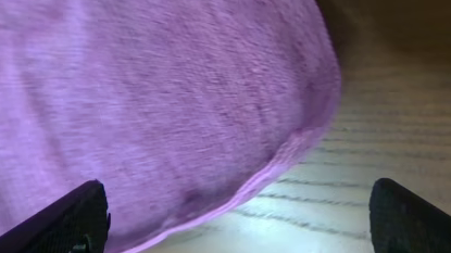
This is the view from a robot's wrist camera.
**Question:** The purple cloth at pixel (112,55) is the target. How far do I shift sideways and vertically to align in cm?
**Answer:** 6.7 left; 0.2 up

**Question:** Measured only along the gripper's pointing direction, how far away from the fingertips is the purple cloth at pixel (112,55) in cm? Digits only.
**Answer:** 10.7

